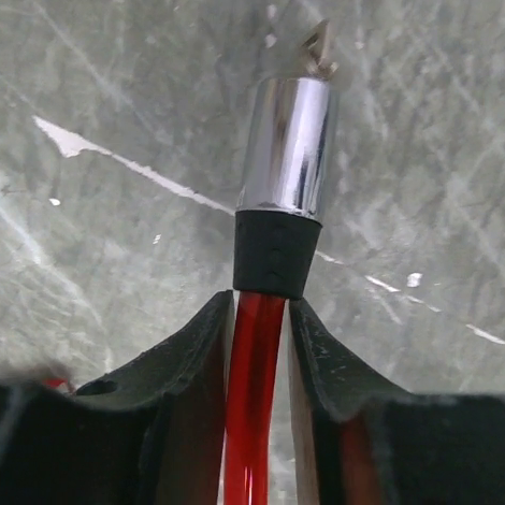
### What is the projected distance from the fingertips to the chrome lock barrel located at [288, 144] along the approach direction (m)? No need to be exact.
0.02 meters.

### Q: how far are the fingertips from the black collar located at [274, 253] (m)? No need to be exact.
0.03 meters.

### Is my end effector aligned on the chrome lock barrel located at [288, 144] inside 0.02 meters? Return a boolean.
False

